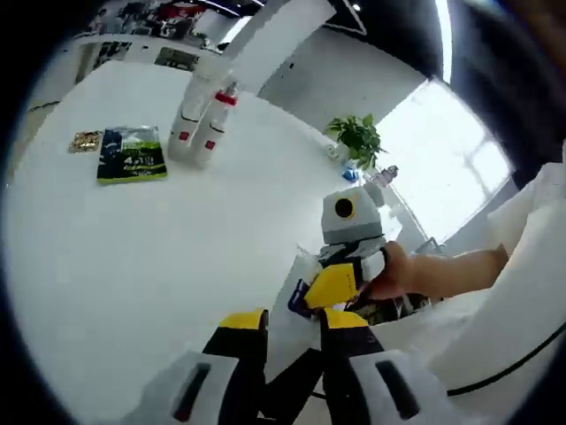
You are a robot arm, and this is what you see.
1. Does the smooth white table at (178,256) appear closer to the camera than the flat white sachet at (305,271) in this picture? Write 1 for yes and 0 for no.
0
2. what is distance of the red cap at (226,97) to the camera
23.5 centimetres
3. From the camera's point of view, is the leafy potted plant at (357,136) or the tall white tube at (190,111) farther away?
the leafy potted plant
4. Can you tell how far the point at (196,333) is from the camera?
14.7 centimetres
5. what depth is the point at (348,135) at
97.7 centimetres
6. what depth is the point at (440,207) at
182.5 centimetres
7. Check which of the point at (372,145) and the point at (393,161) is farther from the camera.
the point at (393,161)
